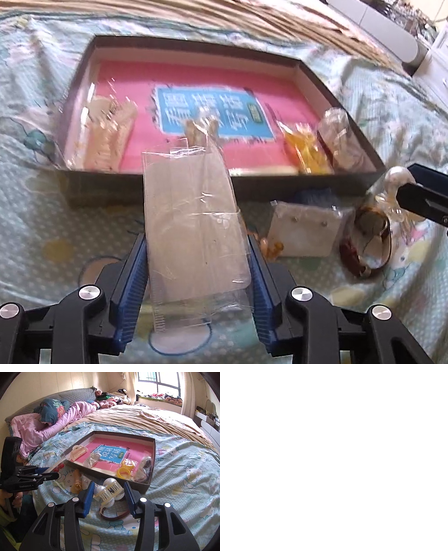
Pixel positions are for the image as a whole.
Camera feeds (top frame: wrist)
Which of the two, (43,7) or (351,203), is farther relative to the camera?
(43,7)

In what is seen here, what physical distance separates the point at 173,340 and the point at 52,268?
0.086m

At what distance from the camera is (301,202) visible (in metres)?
0.220

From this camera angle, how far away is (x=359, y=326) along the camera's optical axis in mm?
68

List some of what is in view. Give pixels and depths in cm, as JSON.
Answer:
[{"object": "box", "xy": [310, 88], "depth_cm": 36.8}]

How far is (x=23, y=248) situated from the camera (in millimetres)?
140

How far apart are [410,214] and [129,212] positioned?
0.660 ft

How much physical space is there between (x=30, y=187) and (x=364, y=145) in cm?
33.0

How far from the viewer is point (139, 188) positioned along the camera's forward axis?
17.6 cm

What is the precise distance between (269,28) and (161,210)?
57.9 centimetres

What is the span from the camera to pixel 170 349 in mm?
134

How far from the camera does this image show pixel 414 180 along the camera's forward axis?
0.557ft

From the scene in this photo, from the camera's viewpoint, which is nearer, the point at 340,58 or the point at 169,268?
the point at 169,268

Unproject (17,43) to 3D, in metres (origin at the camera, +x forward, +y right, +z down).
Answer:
(0.293, -0.311, -0.214)

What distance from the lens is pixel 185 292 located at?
96 mm

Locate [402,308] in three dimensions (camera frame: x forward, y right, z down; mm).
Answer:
(189, 163, 112)

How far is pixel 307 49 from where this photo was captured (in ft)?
1.648
